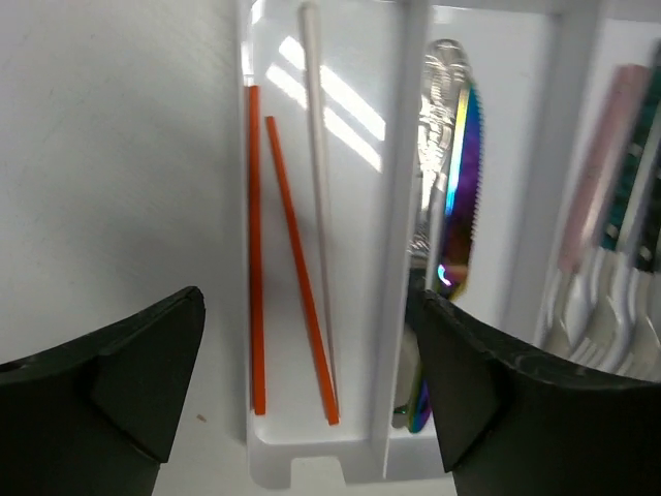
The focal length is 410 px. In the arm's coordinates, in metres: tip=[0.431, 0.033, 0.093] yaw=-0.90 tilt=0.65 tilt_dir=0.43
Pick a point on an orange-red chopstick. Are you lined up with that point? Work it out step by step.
Orange-red chopstick: pixel (304, 279)
Going straight down, the gripper lands at: (289, 244)
Offset right in the image ~ 0.008 m
Offset up in the image ~ -0.022 m
Image right, in the arm's axes = (cos(yaw), sin(yaw)) = (cos(-0.90), sin(-0.90)) = (0.622, -0.783)
Image up, in the arm's axes = (-sin(yaw), cos(yaw)) = (0.783, 0.622)
Move = offset right * image right + offset up * image up = 0.008 * (0.622, -0.783) + (-0.022) * (0.783, 0.622) = (-0.012, -0.020) m
Goal = tip + move = (0.431, 0.033) + (-0.012, -0.020) = (0.419, 0.013) m
Length of the move = sqrt((-0.012)**2 + (-0.020)**2) = 0.023 m
Lined up (within 0.02 m)? 0.023 >= 0.02, so no
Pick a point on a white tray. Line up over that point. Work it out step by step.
White tray: pixel (540, 54)
Going straight down, the gripper lands at: (289, 244)
Offset right in the image ~ 0.137 m
Offset up in the image ~ 0.100 m
Image right, in the arm's axes = (cos(yaw), sin(yaw)) = (cos(-0.90), sin(-0.90)) = (0.622, -0.783)
Image up, in the arm's axes = (-sin(yaw), cos(yaw)) = (0.783, 0.622)
Move = offset right * image right + offset up * image up = 0.137 * (0.622, -0.783) + 0.100 * (0.783, 0.622) = (0.164, -0.045) m
Goal = tip + move = (0.431, 0.033) + (0.164, -0.045) = (0.595, -0.012) m
Length of the move = sqrt(0.164**2 + (-0.045)**2) = 0.170 m
Lined up before the move (within 0.02 m)? 0.170 >= 0.02, so no
